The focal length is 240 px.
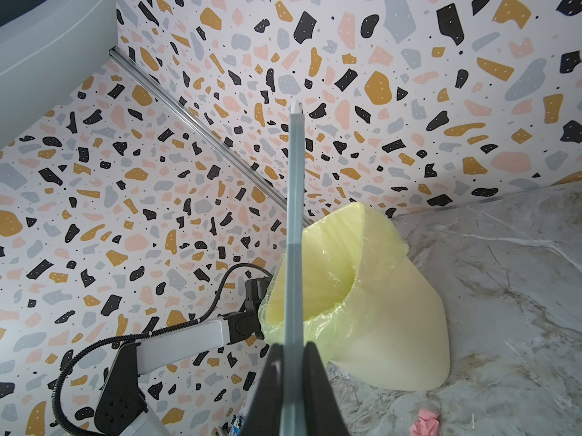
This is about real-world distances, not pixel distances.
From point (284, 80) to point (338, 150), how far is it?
0.722ft

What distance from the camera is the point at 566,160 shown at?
43.0cm

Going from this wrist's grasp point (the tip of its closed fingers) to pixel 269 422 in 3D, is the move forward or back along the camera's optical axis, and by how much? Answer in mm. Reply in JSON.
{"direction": "back", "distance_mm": 35}

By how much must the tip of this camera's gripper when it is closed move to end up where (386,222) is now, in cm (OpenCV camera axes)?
(14.8, -4.3, 28.5)

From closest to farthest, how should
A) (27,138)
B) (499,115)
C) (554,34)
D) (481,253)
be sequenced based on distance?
1. (554,34)
2. (499,115)
3. (481,253)
4. (27,138)

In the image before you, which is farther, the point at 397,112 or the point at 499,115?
the point at 397,112

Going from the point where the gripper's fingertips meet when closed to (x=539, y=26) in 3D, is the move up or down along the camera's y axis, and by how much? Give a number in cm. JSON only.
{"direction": "up", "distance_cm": 29.4}

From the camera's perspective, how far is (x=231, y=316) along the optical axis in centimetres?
56.5

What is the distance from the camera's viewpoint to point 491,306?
0.413 meters

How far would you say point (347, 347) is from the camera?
1.065 feet

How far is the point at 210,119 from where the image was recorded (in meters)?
0.845

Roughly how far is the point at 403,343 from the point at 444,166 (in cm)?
40.0

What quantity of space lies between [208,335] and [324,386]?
530 millimetres

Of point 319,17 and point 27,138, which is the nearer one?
point 319,17

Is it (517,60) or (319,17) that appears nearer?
(517,60)

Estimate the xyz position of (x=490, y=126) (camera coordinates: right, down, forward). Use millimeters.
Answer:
(371, -159, 452)

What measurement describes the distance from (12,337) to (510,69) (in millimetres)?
1176

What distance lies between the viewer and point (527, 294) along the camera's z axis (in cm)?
38.5

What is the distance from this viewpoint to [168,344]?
482 millimetres

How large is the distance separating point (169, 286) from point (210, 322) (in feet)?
1.126

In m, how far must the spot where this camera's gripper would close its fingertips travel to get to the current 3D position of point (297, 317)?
0.015

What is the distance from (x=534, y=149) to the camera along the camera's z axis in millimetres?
443

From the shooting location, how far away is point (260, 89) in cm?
64.9

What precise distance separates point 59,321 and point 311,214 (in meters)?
0.836

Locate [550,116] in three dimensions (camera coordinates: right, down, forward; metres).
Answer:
(0.425, -0.156, 0.397)

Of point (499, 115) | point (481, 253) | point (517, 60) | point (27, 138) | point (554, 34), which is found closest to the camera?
point (554, 34)

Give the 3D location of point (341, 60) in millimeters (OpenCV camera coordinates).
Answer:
(101, -299, 492)
